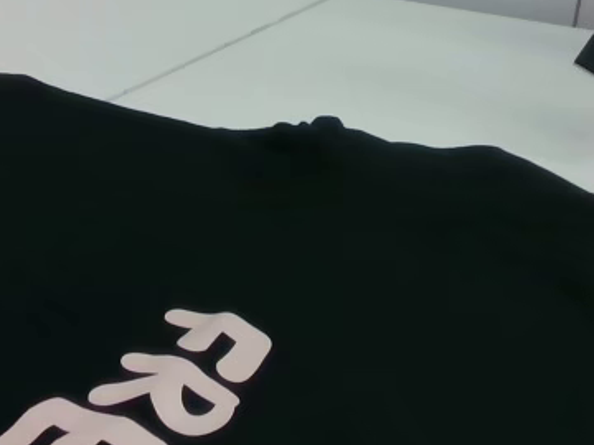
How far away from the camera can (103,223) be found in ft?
1.532

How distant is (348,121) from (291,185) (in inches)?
4.70

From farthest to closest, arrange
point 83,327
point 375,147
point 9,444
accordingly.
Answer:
point 375,147
point 83,327
point 9,444

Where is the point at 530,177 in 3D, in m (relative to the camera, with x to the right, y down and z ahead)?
(0.121, -0.024, 0.537)

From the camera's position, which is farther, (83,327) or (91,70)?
(91,70)

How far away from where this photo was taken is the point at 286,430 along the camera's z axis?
1.134 ft

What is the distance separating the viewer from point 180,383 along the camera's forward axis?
14.29 inches

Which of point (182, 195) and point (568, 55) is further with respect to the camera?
point (568, 55)

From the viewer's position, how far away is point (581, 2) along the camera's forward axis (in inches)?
34.02

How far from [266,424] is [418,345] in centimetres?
7.9

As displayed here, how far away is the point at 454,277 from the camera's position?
0.444m

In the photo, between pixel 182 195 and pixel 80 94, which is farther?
pixel 80 94

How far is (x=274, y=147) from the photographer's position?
0.555 m

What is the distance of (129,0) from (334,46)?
190 mm

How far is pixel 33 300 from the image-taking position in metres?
0.404

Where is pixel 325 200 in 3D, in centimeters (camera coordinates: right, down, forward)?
(1.4, -1.1, 50.1)

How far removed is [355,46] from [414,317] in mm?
387

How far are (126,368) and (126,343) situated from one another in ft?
0.049

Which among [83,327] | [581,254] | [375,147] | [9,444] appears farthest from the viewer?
[375,147]

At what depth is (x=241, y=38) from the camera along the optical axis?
0.760m

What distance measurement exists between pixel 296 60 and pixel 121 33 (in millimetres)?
137

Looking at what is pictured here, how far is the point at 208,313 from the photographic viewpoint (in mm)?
404

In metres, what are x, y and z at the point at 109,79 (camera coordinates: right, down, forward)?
(-0.124, -0.095, 0.657)
